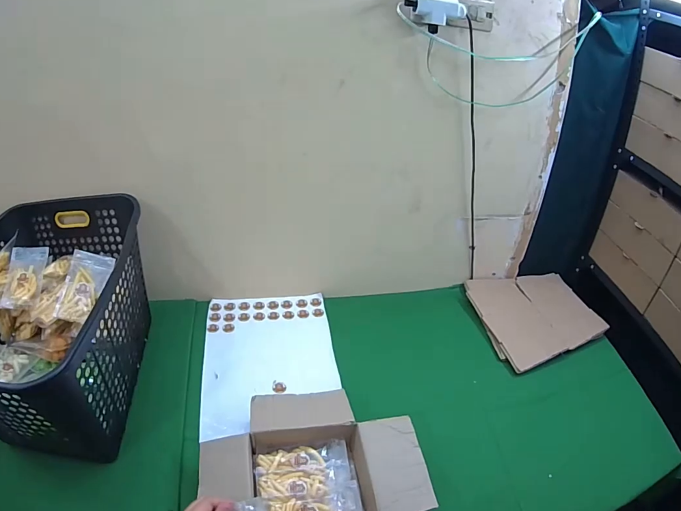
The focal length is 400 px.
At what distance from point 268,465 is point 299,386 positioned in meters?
0.23

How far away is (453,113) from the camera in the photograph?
86.3 centimetres

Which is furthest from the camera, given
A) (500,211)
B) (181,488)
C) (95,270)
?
(500,211)

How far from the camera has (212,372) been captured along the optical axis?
34.44 inches

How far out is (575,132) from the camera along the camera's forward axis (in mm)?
955

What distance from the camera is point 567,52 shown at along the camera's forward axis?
2.699 feet

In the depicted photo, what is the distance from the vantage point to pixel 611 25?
740 millimetres

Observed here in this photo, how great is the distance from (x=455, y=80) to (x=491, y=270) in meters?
0.65

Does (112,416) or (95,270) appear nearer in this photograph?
(112,416)

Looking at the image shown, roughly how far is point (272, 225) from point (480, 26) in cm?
69.0

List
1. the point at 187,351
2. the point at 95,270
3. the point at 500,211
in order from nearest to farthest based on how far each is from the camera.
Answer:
the point at 95,270 → the point at 187,351 → the point at 500,211

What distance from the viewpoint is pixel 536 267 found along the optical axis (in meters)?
1.25

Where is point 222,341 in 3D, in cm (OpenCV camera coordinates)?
(-29.4, 22.0, 96.5)

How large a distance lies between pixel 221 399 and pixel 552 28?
46.57 inches

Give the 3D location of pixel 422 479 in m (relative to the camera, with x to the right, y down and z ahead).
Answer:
(0.150, 0.388, 0.606)

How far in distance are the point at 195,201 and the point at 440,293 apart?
763 mm

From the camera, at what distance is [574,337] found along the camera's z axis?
1.01 meters

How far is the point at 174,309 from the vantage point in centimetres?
103.0

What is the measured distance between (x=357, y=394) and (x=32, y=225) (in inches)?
36.82

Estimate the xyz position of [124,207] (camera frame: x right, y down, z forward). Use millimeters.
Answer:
(-504, -107, 831)

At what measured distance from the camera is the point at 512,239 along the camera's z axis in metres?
1.16

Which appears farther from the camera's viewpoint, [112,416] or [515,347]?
[515,347]
